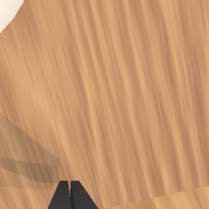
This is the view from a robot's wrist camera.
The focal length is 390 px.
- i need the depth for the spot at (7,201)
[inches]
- 6.2 in
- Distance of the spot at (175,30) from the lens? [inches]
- 5.6 in
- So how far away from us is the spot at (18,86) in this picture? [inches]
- 5.6 in
